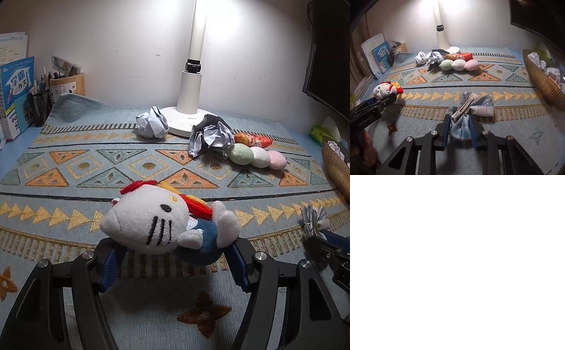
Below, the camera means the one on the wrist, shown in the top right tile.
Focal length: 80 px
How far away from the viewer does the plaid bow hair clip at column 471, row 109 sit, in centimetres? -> About 12.6 cm
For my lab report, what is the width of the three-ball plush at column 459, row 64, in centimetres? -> About 3.4 cm
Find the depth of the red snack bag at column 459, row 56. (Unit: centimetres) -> About 22.9 cm
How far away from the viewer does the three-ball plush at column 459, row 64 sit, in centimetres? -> About 21.1 cm
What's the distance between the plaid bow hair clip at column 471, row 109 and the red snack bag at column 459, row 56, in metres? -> About 0.172 m
